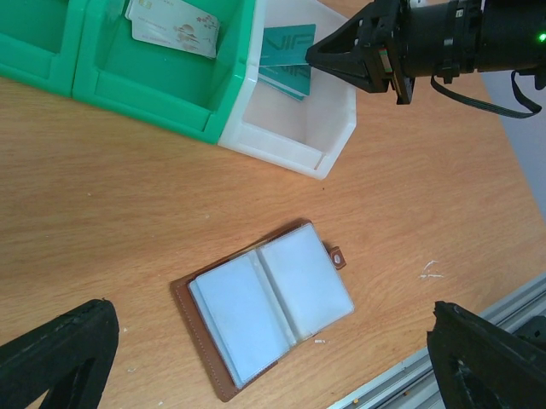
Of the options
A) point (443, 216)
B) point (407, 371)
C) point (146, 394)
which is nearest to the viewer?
point (146, 394)

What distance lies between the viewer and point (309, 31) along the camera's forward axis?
0.373 metres

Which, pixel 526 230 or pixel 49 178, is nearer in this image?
pixel 49 178

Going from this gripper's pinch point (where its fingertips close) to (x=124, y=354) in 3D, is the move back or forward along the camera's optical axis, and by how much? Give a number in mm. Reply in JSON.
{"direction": "forward", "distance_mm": 152}

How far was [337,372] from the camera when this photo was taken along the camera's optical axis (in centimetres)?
32.5

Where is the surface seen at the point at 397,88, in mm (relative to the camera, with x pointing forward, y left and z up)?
(312, -119, 107)

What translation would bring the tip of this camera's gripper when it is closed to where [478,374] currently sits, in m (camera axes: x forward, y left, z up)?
(-0.023, -0.045, -0.004)

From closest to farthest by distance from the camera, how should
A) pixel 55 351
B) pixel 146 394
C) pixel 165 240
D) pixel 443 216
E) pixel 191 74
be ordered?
pixel 55 351, pixel 146 394, pixel 165 240, pixel 191 74, pixel 443 216

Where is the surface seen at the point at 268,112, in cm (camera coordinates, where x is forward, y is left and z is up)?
(38.0, 0.2, 10.2)

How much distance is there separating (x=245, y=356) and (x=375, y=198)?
25.1 cm

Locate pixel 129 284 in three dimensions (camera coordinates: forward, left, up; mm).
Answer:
(263, 112, -65)

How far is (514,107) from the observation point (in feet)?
2.161

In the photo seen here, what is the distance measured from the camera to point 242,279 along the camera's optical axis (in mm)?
298

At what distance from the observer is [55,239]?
0.249m

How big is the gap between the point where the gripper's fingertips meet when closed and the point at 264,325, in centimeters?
21.3

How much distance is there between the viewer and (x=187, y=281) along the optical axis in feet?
0.925

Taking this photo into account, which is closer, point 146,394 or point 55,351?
point 55,351

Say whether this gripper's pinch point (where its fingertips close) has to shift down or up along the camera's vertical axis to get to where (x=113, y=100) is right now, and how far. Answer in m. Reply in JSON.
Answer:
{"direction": "up", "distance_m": 0.116}

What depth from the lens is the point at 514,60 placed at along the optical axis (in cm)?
24.8

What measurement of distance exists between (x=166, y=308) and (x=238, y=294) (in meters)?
0.060

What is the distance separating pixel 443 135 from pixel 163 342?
20.19 inches

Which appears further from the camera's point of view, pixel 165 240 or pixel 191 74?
pixel 191 74

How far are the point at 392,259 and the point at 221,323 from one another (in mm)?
231

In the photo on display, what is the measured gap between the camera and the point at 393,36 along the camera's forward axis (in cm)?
26.0

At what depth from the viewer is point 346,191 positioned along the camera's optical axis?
403mm
